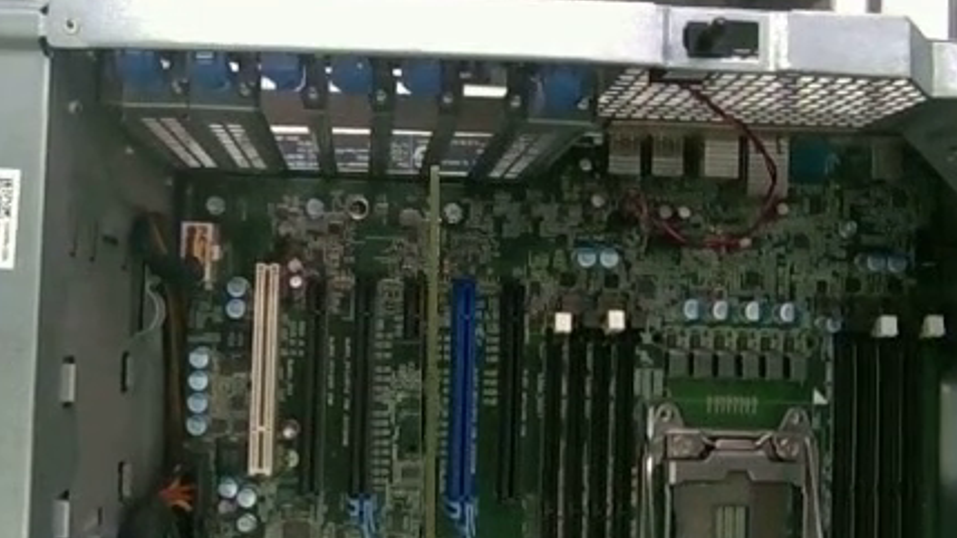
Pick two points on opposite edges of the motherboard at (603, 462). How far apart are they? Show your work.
Actual size ≈ 31.4 cm
Endpoints: (184, 460), (932, 465)
Apparent size = sqrt((932 - 184)^2 + (465 - 460)^2) = 748 px
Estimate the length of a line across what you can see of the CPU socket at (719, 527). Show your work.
Actual size ≈ 7.8 cm
Endpoints: (639, 526), (819, 529)
Apparent size = sqrt((819 - 639)^2 + (529 - 526)^2) = 180 px
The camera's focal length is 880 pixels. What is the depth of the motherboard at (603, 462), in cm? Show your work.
Depth = focal length * actual size / apparent size = 880 * 31.4 / 748 = 36.9 cm
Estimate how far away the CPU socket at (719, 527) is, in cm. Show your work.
Depth = focal length * actual size / apparent size = 880 * 7.8 / 180 = 38.1 cm
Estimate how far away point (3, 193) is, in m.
0.223
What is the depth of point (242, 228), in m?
0.370
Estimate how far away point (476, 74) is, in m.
0.264
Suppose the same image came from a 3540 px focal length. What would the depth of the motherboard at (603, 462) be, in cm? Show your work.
Depth = focal length * actual size / apparent size = 3540 * 31.4 / 748 = 148.6 cm
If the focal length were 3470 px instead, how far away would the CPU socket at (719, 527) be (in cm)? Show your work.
Depth = focal length * actual size / apparent size = 3470 * 7.8 / 180 = 150.4 cm
